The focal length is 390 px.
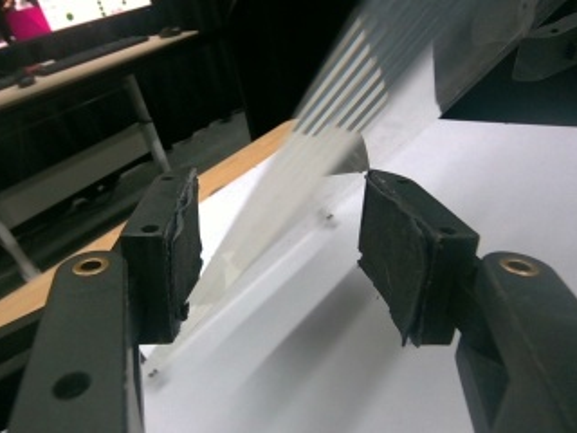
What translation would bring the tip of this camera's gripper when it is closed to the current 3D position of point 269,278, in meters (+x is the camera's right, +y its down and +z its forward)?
(-0.018, 0.049, 0.233)

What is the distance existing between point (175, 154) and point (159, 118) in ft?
0.779

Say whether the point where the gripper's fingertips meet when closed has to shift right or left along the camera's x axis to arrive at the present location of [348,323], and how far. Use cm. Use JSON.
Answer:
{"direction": "right", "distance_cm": 4.3}

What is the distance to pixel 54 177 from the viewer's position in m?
1.538

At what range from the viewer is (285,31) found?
132.8 centimetres

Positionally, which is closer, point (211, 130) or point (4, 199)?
point (4, 199)

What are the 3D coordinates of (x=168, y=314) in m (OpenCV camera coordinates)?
(-0.027, 0.022, 0.084)

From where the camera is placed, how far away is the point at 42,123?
1671 mm

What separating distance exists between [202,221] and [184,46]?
105.8 cm

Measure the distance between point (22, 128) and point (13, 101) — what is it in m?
0.819

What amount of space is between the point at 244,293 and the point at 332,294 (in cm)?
7.5

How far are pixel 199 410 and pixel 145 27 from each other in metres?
1.856

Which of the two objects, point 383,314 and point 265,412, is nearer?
point 265,412

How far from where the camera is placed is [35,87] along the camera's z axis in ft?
3.499

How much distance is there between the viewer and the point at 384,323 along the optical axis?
0.937 feet

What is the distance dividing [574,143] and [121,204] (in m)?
1.924

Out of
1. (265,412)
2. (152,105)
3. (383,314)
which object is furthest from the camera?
(152,105)

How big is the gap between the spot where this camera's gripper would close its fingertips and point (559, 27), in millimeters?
170

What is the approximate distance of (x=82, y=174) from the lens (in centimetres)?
162.3

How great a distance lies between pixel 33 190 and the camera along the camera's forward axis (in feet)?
4.868

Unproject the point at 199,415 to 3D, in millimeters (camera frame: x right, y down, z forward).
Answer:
(-58, 128, 246)

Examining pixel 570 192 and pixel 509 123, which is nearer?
pixel 570 192

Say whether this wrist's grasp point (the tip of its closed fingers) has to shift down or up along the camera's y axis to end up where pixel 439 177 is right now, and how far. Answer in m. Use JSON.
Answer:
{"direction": "up", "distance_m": 0.049}

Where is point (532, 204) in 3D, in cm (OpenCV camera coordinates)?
(22.0, -1.1, 37.2)

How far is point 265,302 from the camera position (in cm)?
32.2

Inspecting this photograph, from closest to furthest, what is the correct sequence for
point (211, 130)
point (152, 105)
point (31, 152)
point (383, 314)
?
point (383, 314) → point (31, 152) → point (152, 105) → point (211, 130)

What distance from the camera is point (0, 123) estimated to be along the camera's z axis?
0.919 m
